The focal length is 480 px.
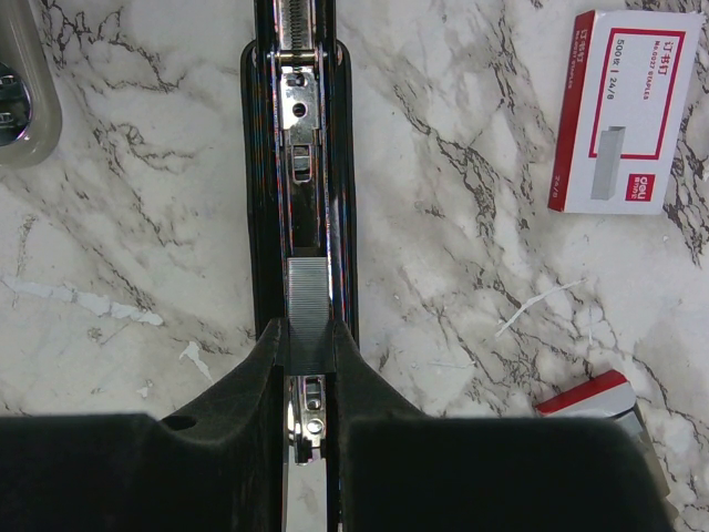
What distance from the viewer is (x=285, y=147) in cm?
14.7

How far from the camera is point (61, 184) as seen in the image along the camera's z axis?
0.169m

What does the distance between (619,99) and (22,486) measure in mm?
196

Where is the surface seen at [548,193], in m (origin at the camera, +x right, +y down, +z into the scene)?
(0.075, -0.028, 0.189)

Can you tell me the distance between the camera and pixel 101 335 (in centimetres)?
18.5

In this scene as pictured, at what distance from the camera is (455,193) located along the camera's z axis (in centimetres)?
18.5

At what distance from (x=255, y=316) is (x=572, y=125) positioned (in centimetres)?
13.5

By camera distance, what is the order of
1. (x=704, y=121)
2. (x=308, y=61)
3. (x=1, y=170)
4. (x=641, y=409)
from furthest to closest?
1. (x=641, y=409)
2. (x=704, y=121)
3. (x=1, y=170)
4. (x=308, y=61)

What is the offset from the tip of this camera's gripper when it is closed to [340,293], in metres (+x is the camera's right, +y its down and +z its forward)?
(0.008, -0.011, 0.011)

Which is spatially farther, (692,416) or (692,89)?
(692,416)

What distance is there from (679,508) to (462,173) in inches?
7.87

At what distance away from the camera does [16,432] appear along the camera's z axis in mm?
32

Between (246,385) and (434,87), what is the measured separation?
0.130 m

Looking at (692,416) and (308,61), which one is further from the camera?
(692,416)

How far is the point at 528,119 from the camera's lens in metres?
0.181

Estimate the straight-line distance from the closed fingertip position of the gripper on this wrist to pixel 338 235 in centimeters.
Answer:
3.3

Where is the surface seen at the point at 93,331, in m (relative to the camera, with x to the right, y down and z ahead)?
(-0.104, 0.026, 0.185)

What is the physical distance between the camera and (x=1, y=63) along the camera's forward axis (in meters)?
0.149

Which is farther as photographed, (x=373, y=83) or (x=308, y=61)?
(x=373, y=83)

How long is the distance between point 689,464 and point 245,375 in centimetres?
23.7

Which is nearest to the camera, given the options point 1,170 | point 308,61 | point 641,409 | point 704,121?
point 308,61

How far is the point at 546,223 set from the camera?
0.192m

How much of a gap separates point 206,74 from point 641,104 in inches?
6.02

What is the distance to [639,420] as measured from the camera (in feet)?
0.697

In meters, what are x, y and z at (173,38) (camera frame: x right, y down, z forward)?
(-0.062, -0.078, 0.160)

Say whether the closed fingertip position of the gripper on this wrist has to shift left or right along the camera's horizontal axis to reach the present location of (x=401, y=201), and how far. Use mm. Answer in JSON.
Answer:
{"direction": "right", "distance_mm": 30}

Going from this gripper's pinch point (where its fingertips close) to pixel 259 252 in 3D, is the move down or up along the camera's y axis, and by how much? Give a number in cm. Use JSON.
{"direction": "up", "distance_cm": 2.4}
